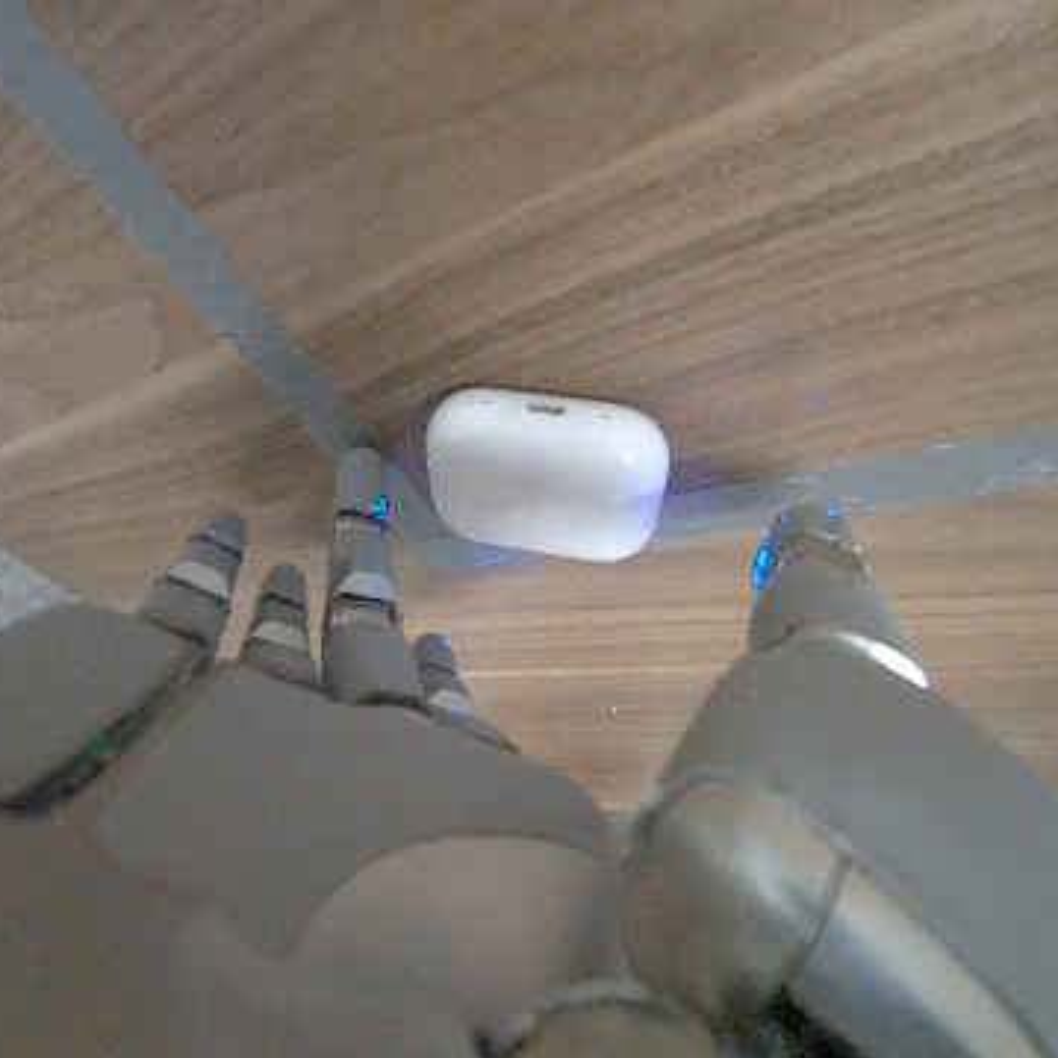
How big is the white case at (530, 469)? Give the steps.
Actual size ≈ 5.7 cm
Endpoints: (430, 453), (665, 492)
Size in the image = sqrt((665 - 430)^2 + (492 - 453)^2) = 238 px
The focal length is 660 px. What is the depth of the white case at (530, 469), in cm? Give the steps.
Depth = focal length * actual size / size in the image = 660 * 5.7 / 238 = 15.8 cm
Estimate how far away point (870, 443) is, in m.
0.150
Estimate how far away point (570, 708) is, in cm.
30.0
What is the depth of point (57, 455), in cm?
23.5
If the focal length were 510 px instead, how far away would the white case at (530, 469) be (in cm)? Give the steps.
Depth = focal length * actual size / size in the image = 510 * 5.7 / 238 = 12.2 cm
